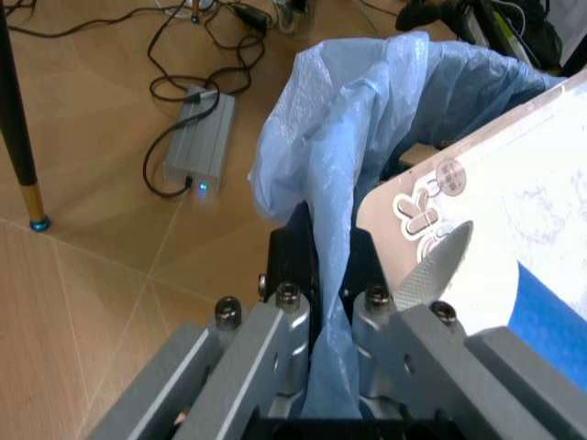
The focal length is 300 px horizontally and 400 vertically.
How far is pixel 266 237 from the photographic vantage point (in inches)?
28.61

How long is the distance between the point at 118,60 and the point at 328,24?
0.865 metres

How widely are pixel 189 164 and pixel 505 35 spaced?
62.31 inches

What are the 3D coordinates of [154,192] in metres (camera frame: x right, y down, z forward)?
(-0.327, -0.052, 0.702)

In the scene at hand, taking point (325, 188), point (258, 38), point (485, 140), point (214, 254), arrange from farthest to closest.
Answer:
point (258, 38)
point (214, 254)
point (485, 140)
point (325, 188)

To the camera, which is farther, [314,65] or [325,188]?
[314,65]

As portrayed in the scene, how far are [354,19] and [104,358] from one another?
1.421 meters

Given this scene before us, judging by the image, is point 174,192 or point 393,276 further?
point 174,192

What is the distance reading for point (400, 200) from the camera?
0.129m

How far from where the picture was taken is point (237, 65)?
101.5 cm

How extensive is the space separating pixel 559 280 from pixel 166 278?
0.628 meters

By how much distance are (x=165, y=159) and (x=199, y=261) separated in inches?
8.16

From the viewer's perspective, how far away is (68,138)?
28.19 inches

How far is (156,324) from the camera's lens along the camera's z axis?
22.67 inches

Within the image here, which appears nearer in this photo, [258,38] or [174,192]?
[174,192]

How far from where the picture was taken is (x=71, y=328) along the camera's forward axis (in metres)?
0.536

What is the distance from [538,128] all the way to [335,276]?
0.379 feet

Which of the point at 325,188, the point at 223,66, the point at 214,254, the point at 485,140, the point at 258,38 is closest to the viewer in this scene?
the point at 325,188

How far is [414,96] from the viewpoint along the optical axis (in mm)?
131

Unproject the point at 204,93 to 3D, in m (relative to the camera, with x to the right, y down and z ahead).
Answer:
(-0.247, -0.269, 0.828)

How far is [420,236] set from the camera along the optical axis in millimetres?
123

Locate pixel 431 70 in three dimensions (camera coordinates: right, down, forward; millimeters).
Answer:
(67, -54, 141)

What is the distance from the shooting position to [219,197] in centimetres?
74.6
